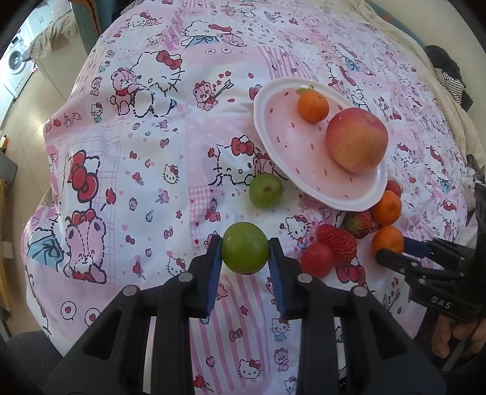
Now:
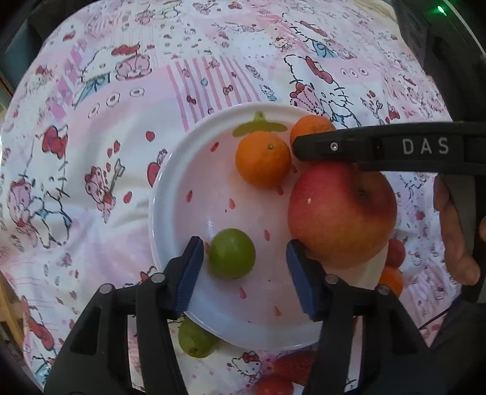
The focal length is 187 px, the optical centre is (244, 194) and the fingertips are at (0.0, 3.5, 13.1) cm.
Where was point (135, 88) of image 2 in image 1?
[239, 50]
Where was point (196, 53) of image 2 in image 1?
[273, 45]
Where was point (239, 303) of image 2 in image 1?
[295, 173]
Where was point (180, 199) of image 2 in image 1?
[267, 110]
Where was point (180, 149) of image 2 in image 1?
[269, 87]
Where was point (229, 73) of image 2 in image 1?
[294, 62]
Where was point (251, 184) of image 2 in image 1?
[304, 119]
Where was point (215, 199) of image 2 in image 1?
[283, 119]
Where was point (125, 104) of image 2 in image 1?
[235, 55]
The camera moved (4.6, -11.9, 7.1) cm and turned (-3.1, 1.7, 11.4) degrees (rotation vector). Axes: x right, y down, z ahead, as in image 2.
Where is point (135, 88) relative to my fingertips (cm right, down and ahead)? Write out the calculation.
In image 1: (239, 50)
Lens distortion: too large to triangulate
Depth by eye: about 13.3 cm
Right of the camera: about -10.2 cm
Down from the camera: about -10.0 cm
From the fingertips = (right, down, depth) - fingertips = (-10.2, -10.0, 13.3) - (0.0, 3.5, 13.1) = (-10.2, -13.5, 0.2) cm
Is that point where the fingertips would close? no
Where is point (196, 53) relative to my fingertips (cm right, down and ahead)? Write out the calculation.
In image 1: (273, 45)
Lens distortion: too large to triangulate
Depth by eye: about 16.4 cm
Right of the camera: about -5.5 cm
Down from the camera: about -16.2 cm
From the fingertips = (right, down, depth) - fingertips = (-5.5, -16.2, 16.4) - (0.0, 3.5, 13.1) = (-5.5, -19.7, 3.3) cm
Is that point where the fingertips would close? no
